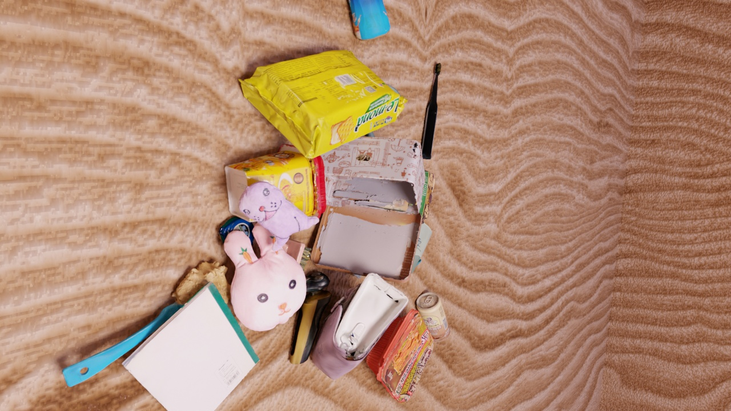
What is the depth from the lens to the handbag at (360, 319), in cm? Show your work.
Opposite edges: (388, 283), (319, 370)
Physical size parallel to the image plane ≈ 19.2 cm
Apparent size = √((388 - 319)² + (370 - 283)²) = 111 px
Focal length ≈ 520 px
Distance = focal length × physical size / apparent size = 520 × 19.2 / 111 = 89.9 cm
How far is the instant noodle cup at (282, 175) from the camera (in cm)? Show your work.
Opposite edges: (226, 182), (324, 182)
Physical size parallel to the image plane ≈ 15.0 cm
Apparent size = 324 - 226 = 98 px
Distance = focal length × physical size / apparent size = 520 × 15.0 / 98 = 79.6 cm
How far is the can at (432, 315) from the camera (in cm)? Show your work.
Opposite edges: (422, 293), (444, 337)
Physical size parallel to the image plane ≈ 11.7 cm
Apparent size = √((444 - 422)² + (337 - 293)²) = 49 px
Distance = focal length × physical size / apparent size = 520 × 11.7 / 49 = 124.2 cm
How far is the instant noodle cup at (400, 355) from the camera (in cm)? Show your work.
Opposite edges: (424, 321), (379, 381)
Physical size parallel to the image plane ≈ 15.9 cm
Apparent size = √((424 - 379)² + (381 - 321)²) = 75 px
Distance = focal length × physical size / apparent size = 520 × 15.9 / 75 = 110.2 cm
